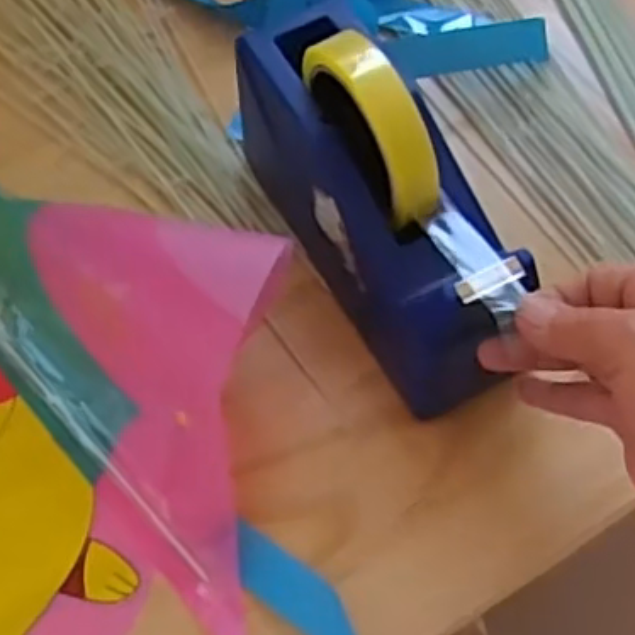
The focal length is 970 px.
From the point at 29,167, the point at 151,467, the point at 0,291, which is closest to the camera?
the point at 151,467

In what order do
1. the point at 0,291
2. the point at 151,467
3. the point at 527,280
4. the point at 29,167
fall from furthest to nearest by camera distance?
the point at 29,167 > the point at 0,291 > the point at 151,467 > the point at 527,280

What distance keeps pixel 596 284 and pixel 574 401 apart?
70mm

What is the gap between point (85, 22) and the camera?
2.090 feet

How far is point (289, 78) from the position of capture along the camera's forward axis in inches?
19.16

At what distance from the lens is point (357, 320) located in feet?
1.698

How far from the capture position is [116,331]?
0.472 metres

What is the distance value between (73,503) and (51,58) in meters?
0.304

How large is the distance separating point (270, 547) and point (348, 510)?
0.043 metres

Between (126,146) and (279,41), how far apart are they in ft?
0.448

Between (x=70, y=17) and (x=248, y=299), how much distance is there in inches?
12.32

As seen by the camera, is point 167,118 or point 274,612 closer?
point 274,612

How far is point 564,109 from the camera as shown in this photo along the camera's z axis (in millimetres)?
584

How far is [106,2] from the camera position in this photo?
64.5 cm

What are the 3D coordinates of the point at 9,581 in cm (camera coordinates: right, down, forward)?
(-14.8, 12.7, 45.8)

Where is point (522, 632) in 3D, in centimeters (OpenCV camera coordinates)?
(21.5, 33.1, 102.2)

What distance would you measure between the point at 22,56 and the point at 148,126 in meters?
0.109

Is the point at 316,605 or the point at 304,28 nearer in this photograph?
the point at 316,605

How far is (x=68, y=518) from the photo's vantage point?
474 millimetres

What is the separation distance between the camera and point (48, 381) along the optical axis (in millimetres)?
502

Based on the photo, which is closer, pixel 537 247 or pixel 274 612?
pixel 274 612

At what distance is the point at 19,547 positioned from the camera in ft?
1.533

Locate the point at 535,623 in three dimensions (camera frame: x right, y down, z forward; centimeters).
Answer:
(22.8, 32.0, 101.7)
